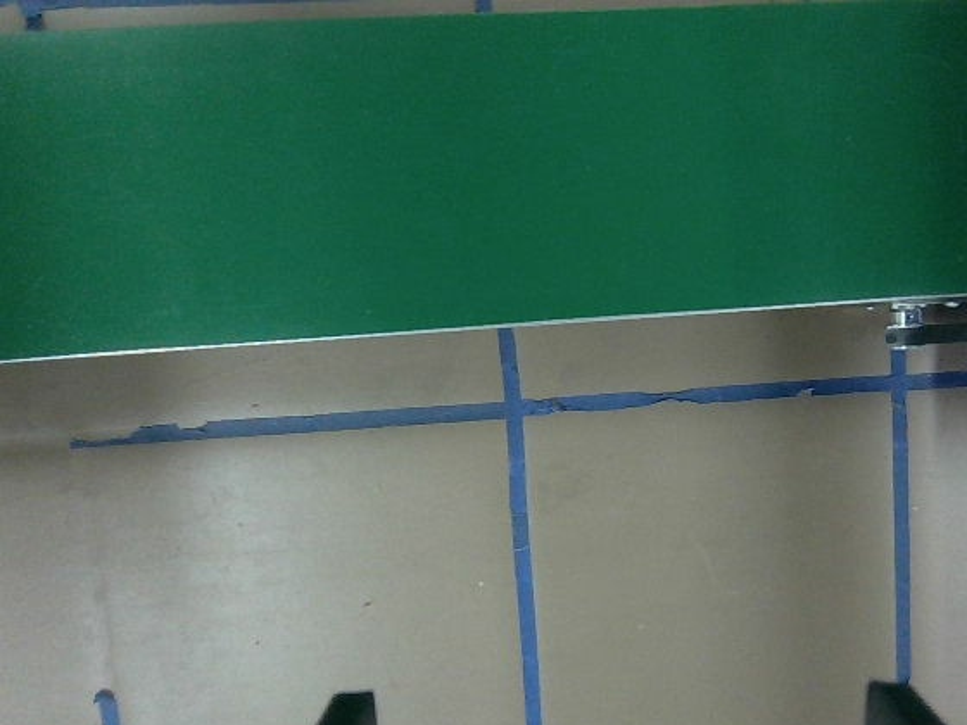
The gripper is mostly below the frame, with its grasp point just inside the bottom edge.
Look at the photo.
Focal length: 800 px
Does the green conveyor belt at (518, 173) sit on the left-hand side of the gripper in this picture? Yes.
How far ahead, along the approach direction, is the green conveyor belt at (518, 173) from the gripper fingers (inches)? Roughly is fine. The green conveyor belt at (518, 173) is 10 in ahead.
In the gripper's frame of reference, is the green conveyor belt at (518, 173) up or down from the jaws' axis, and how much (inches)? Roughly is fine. For the arm to point straight at the green conveyor belt at (518, 173), its up/down shift in the end effector's frame is 6 in up.
